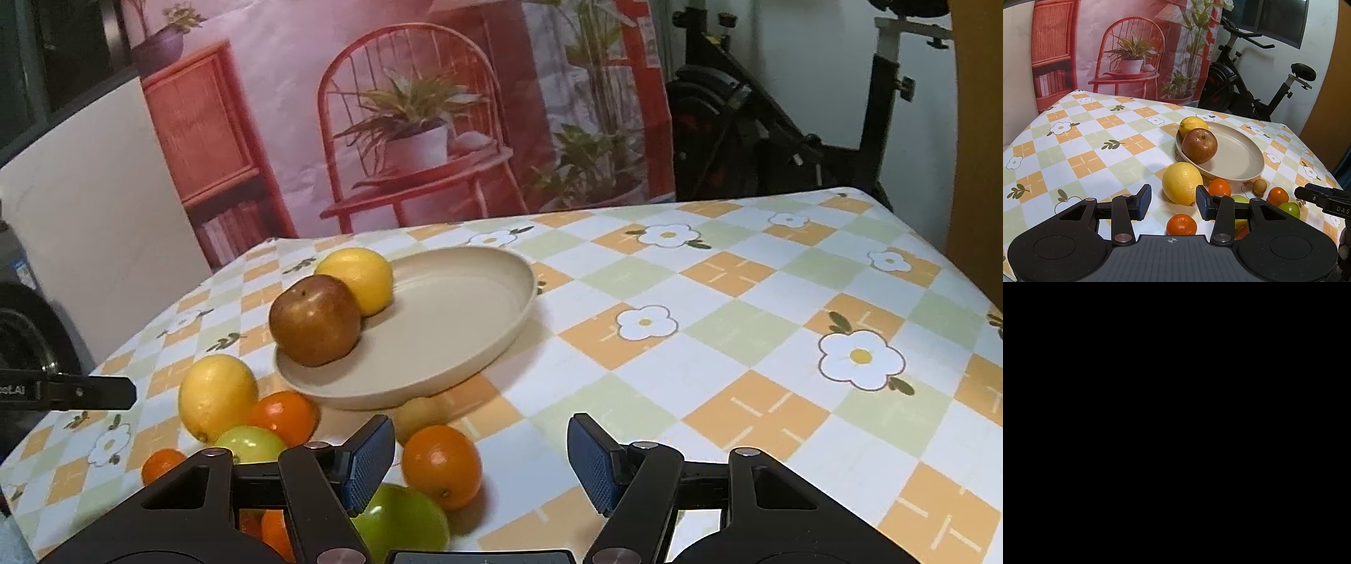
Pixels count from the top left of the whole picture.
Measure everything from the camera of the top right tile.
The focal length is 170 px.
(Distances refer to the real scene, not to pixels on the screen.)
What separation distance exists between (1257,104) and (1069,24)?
1187mm

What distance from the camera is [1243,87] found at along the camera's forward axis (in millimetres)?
1252

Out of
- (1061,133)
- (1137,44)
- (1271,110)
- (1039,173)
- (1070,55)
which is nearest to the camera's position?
(1039,173)

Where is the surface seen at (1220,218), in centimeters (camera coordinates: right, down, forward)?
(2.2, 3.8, 7.6)

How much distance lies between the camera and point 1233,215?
0.078m

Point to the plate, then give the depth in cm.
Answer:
(1239, 158), 34.9 cm

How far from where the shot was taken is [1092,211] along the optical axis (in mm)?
77

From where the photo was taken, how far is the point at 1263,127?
0.550 m

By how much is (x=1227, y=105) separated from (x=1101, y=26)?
1168 mm

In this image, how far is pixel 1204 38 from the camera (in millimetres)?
1094

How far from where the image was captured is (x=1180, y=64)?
1.100 meters

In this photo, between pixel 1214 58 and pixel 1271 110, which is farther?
pixel 1214 58

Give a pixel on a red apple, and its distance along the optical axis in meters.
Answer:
(1200, 146), 0.275 meters

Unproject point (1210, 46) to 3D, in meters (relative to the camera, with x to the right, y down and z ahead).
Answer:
(0.272, -0.764, 1.186)

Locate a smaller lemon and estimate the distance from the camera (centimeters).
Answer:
[1192,127], 32.4 centimeters

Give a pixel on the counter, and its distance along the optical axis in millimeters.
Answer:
(1086, 154), 278 millimeters

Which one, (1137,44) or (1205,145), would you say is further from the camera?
(1137,44)

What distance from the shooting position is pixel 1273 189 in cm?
25.5

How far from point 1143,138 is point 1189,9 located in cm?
100.8

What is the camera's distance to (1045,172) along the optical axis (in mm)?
218

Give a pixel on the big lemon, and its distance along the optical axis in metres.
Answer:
(1181, 183), 0.210 metres

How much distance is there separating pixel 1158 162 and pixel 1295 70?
1.138m
